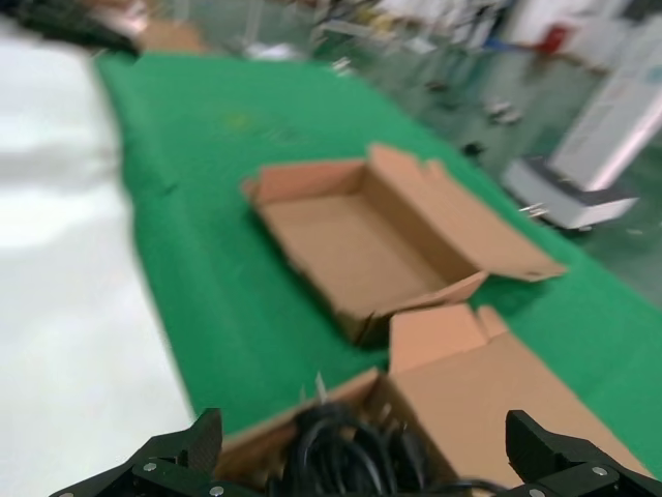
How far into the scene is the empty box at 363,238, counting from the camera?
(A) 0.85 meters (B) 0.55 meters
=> B
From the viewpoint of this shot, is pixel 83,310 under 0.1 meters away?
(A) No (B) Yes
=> A
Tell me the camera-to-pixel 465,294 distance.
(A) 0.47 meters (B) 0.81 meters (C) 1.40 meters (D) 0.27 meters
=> A
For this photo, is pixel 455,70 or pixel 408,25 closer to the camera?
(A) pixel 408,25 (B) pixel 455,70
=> B
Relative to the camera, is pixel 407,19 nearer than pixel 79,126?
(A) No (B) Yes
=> A
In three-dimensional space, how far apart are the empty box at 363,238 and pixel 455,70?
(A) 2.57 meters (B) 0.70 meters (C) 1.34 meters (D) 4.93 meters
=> D
